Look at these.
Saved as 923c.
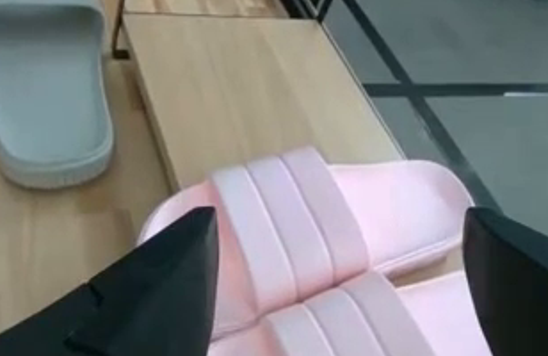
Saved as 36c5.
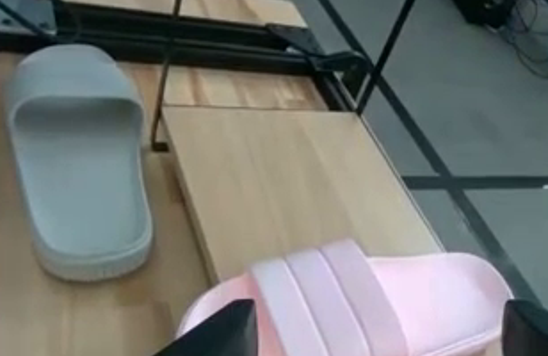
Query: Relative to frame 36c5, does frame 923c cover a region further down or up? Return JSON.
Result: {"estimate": "down"}
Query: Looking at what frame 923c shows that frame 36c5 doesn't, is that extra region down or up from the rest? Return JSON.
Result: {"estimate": "down"}
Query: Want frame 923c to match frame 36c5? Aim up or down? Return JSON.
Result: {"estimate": "up"}
